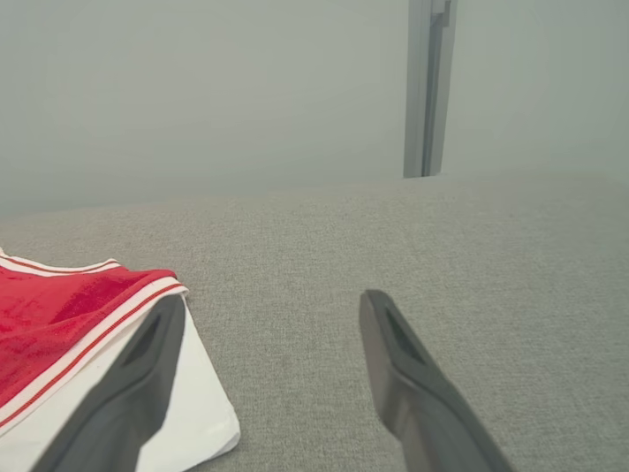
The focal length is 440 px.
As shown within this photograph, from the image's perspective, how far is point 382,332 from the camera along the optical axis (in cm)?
9.4

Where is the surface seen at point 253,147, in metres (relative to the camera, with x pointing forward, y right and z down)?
(0.745, -0.104, -0.150)

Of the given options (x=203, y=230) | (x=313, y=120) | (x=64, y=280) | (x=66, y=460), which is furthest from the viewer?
(x=313, y=120)

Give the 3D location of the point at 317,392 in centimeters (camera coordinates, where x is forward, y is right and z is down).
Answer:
(21.6, 0.1, 7.9)

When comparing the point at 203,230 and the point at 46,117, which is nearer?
the point at 203,230

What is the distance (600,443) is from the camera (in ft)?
0.64

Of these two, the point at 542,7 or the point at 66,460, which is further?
the point at 542,7

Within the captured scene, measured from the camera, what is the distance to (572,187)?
43.0cm

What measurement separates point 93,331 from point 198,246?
0.398ft

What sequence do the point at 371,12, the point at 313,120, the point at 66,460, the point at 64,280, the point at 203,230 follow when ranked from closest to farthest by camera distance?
the point at 66,460
the point at 64,280
the point at 203,230
the point at 371,12
the point at 313,120

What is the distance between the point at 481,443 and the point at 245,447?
0.15m

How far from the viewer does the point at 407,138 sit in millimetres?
754

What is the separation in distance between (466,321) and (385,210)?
6.20 inches

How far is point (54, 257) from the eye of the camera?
0.34 metres

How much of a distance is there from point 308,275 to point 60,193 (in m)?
0.67

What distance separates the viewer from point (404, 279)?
0.967ft

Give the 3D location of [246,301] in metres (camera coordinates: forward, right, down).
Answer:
(0.278, -0.045, 0.043)

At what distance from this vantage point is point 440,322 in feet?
0.85

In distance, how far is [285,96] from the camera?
709mm

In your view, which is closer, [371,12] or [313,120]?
[371,12]

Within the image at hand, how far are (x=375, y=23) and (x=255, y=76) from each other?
19.0 centimetres

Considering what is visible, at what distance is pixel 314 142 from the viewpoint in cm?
74.8

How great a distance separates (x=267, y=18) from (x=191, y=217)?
39.1cm
